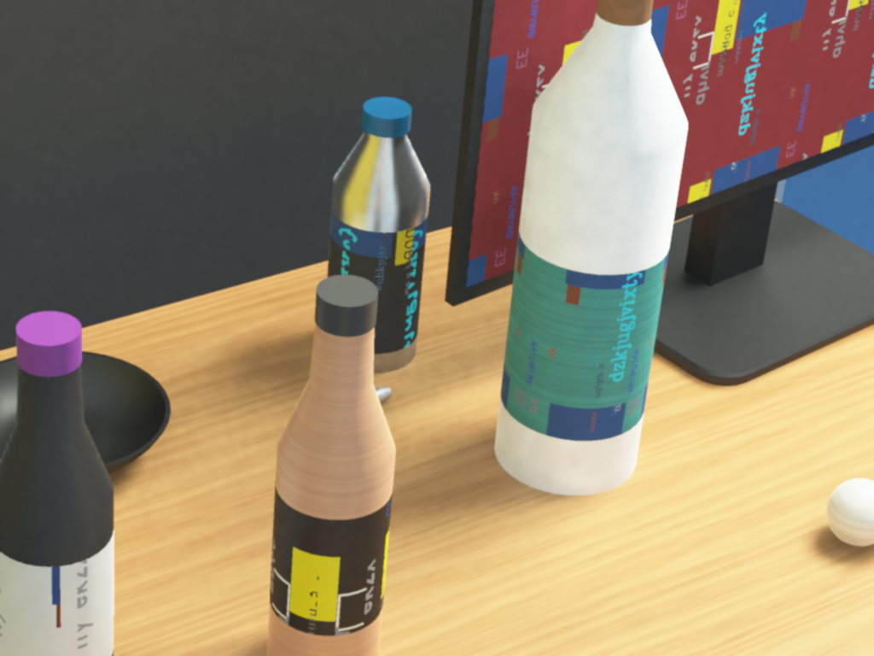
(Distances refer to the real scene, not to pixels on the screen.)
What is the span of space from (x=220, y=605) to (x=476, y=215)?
281 mm

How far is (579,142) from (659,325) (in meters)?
0.302

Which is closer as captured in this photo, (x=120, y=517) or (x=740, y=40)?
(x=120, y=517)

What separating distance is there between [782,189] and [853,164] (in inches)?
9.98

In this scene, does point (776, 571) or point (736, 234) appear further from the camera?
point (736, 234)

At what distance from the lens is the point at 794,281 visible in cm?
157.2

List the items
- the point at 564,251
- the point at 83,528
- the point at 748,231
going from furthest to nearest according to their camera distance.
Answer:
the point at 748,231 → the point at 564,251 → the point at 83,528

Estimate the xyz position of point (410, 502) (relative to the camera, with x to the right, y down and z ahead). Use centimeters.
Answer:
(-1.6, 10.4, 133.3)

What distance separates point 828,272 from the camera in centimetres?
158.7

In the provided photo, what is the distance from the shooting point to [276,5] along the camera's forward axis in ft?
5.347

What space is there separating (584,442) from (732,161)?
0.857ft

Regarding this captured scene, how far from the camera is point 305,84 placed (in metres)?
1.681

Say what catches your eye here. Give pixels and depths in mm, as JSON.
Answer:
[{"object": "ball", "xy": [853, 512], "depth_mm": 1309}]

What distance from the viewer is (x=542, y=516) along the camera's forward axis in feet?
4.371

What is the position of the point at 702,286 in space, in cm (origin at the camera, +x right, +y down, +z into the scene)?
(18.4, -2.9, 155.6)

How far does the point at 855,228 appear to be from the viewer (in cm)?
302.2

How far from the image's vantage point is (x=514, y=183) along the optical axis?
1348 millimetres

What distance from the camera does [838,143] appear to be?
1.564 m
